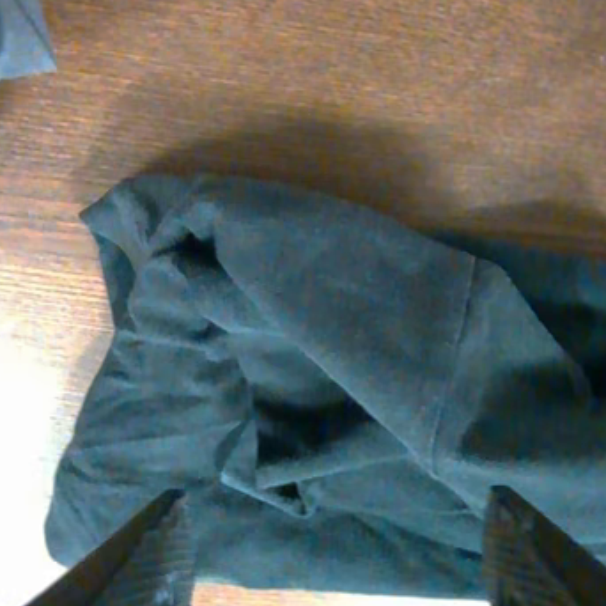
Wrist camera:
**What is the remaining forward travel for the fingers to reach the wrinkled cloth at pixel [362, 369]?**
8.1 cm

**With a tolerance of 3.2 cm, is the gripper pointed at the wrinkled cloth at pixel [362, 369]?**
Yes

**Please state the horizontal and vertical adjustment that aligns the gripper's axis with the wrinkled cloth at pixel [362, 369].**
0.7 cm to the right and 2.1 cm down

